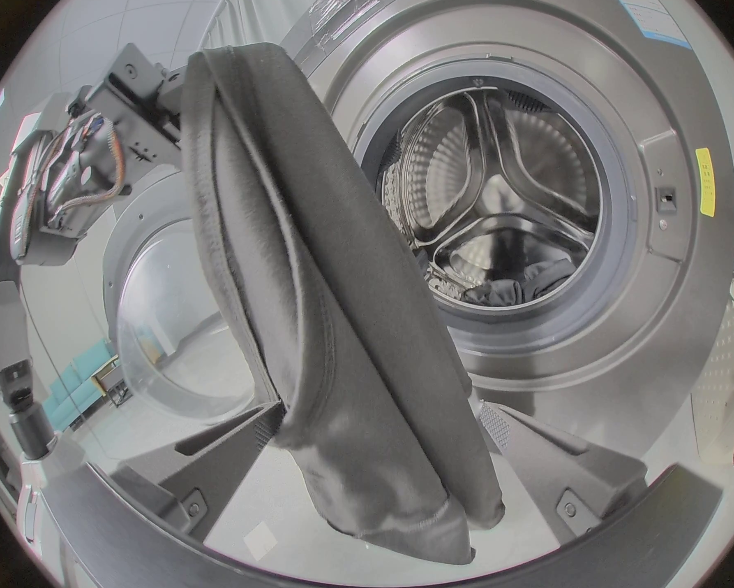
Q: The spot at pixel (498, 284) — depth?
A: About 38.0 centimetres from the camera.
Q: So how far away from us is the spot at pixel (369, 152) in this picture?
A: Roughly 23.3 centimetres from the viewpoint.
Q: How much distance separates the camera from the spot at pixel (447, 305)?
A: Somewhere near 33.3 centimetres.
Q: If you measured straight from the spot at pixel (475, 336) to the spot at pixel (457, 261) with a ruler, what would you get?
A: Around 33.0 centimetres, point to point.
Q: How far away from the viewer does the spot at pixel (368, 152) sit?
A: 23.1 centimetres from the camera.
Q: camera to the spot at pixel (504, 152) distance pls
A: The depth is 32.8 centimetres.
